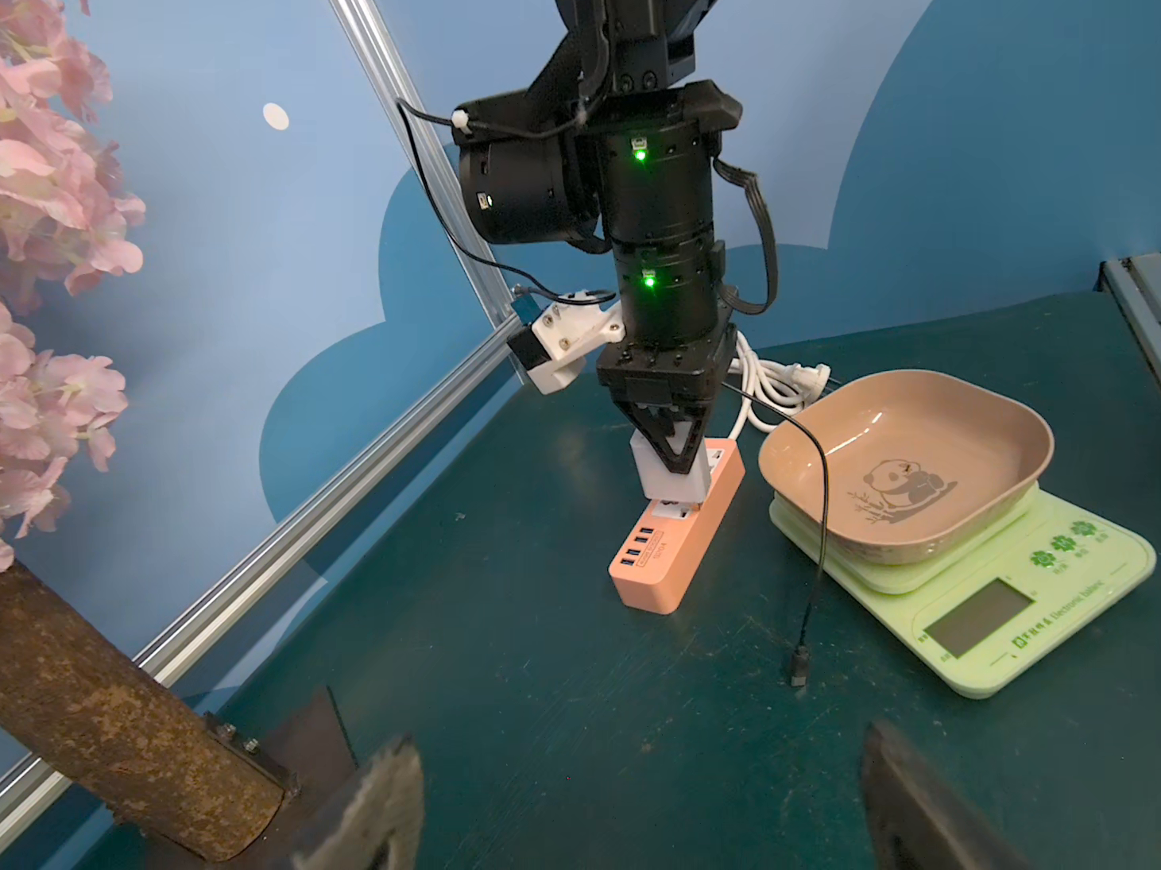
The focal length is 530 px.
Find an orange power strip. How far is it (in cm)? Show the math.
Pixel: (665, 547)
Edge pixels: (648, 506), (711, 538)
Size in the image = sqrt((711 - 648)^2 + (538 - 506)^2) = 71 px
Physical size ≈ 5.2 cm
Depth = focal length * physical size / size in the image = 530 * 5.2 / 71 = 38.8 cm
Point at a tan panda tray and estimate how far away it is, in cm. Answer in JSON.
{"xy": [941, 450], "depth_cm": 34.8}
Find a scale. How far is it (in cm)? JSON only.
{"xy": [983, 606], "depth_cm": 28.1}
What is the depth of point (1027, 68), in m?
0.443
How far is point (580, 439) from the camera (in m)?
0.603
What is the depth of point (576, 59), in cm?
23.2
